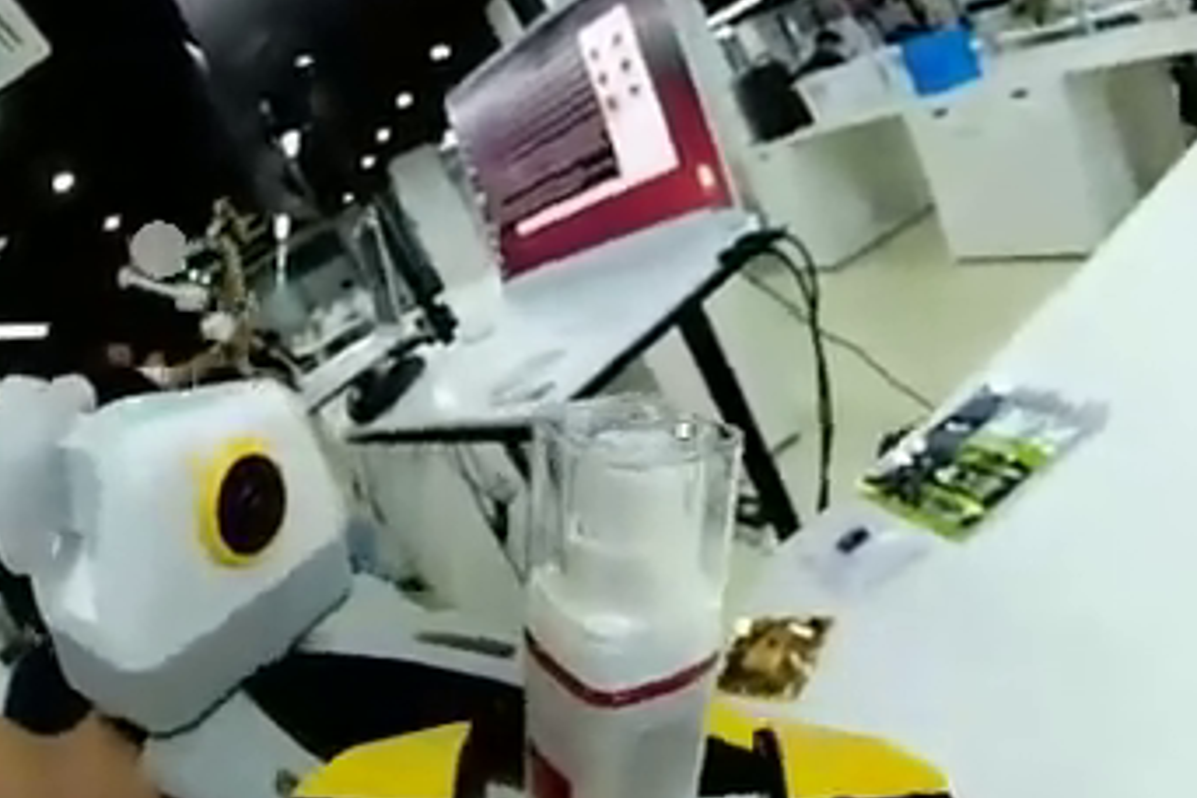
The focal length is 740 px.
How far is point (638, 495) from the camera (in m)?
0.103
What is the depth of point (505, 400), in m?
0.464
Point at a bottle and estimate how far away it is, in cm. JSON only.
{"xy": [631, 491], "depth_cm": 10.3}
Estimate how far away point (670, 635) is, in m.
0.107
